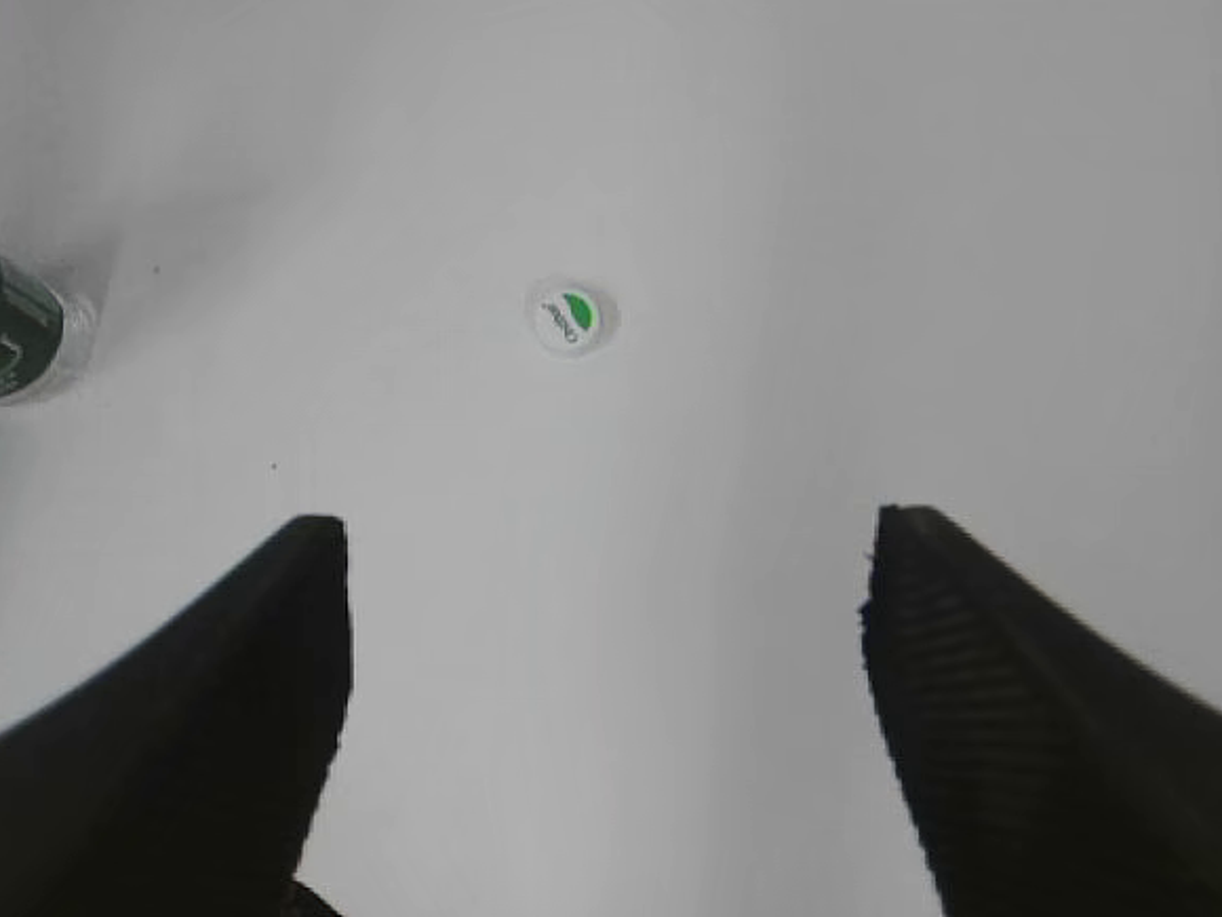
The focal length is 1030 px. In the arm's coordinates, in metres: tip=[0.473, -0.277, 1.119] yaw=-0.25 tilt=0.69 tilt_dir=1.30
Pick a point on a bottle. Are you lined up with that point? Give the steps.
Bottle: at (15, 338)
Spot straight below the gripper: (584, 638)
Gap right in the picture ≈ -0.232 m
Gap up in the picture ≈ 0.122 m
Picture right, in the arm's axes = (cos(yaw), sin(yaw)) = (cos(-0.25), sin(-0.25)) = (0.969, -0.247)
Picture up, in the arm's axes = (-sin(yaw), cos(yaw)) = (0.247, 0.969)
Move = gap right * picture right + gap up * picture up = -0.232 * (0.969, -0.247) + 0.122 * (0.247, 0.969) = (-0.195, 0.176) m
New position = tip + move = (0.473, -0.277) + (-0.195, 0.176) = (0.278, -0.101) m
Distance to move = sqrt((-0.195)^2 + 0.176^2) = 0.263 m
Lined up (within 0.02 m)? 0.263 >= 0.02, so no
